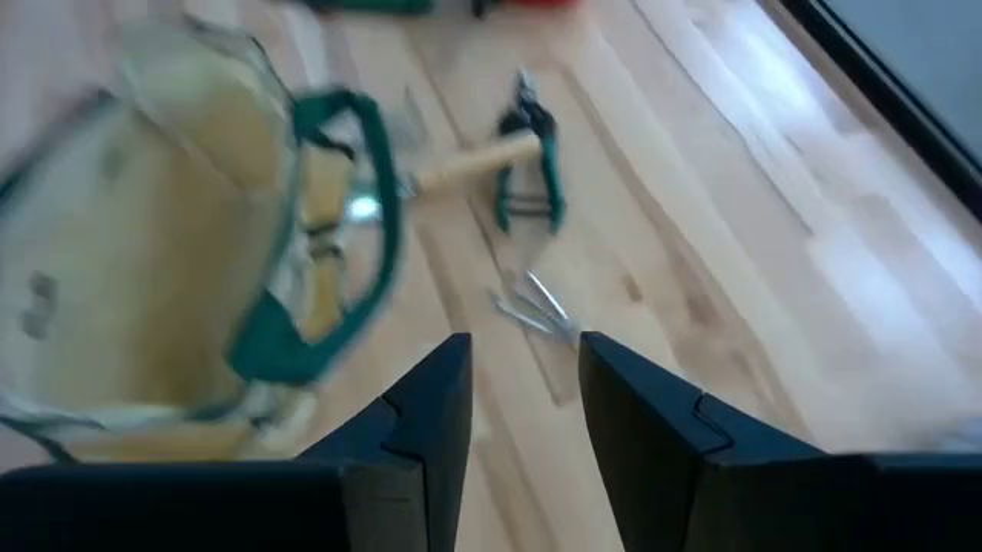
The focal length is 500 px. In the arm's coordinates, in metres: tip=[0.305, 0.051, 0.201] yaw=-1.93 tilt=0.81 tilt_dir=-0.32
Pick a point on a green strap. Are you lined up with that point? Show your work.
Green strap: pixel (270, 358)
Spot straight below the gripper: (521, 455)
Error right in the image ≈ -0.086 m
Error up in the image ≈ 0.016 m
Image right, in the arm's axes = (cos(yaw), sin(yaw)) = (cos(-1.93), sin(-1.93)) = (-0.352, -0.936)
Image up, in the arm's axes = (-sin(yaw), cos(yaw)) = (0.936, -0.352)
Move = error right * image right + error up * image up = -0.086 * (-0.352, -0.936) + 0.016 * (0.936, -0.352) = (0.045, 0.075) m
Goal = tip + move = (0.305, 0.051) + (0.045, 0.075) = (0.350, 0.126) m
Distance to move = sqrt(0.045^2 + 0.075^2) = 0.087 m
Lined up (within 0.02 m)? 0.087 >= 0.02, so no
